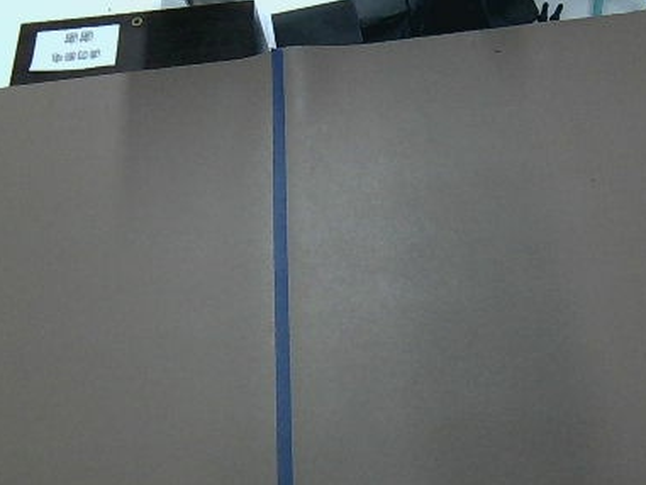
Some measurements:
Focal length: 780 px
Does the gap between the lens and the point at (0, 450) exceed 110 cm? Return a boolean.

False

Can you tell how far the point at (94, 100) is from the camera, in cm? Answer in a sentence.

From the lens, the point at (94, 100) is about 68.0 cm away.

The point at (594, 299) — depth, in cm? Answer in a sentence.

Measured from the camera, the point at (594, 299) is 53.1 cm away.

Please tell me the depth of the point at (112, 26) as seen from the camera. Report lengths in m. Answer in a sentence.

Looking through the camera, the point at (112, 26) is about 0.770 m away.

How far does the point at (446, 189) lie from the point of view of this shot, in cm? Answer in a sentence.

Looking through the camera, the point at (446, 189) is about 59.0 cm away.

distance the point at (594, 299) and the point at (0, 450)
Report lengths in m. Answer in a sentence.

The actual distance between the point at (594, 299) and the point at (0, 450) is close to 0.419 m.

